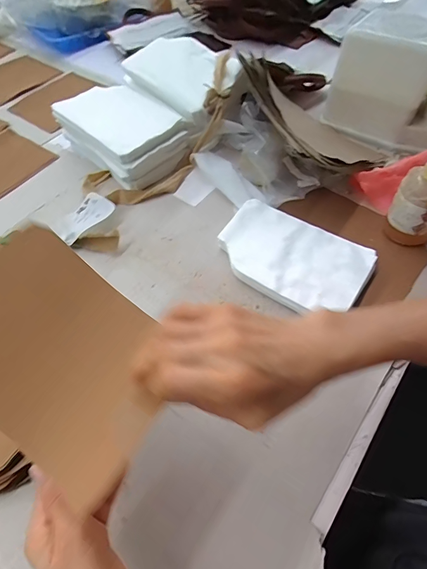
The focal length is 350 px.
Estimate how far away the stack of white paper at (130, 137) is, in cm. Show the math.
Endpoints: (61, 101), (161, 179)
Physical span: about 21.9 cm
Apparent span = sqrt((161 - 61)^2 + (179 - 101)^2) = 127 px
Distance from the camera = focal length * physical span / apparent span = 350 * 21.9 / 127 = 60.4 cm
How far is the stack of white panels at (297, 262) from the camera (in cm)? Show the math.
Endpoints: (219, 233), (360, 293)
Physical span: about 21.0 cm
Apparent span = sqrt((360 - 219)^2 + (293 - 233)^2) = 153 px
Distance from the camera = focal length * physical span / apparent span = 350 * 21.0 / 153 = 48.0 cm
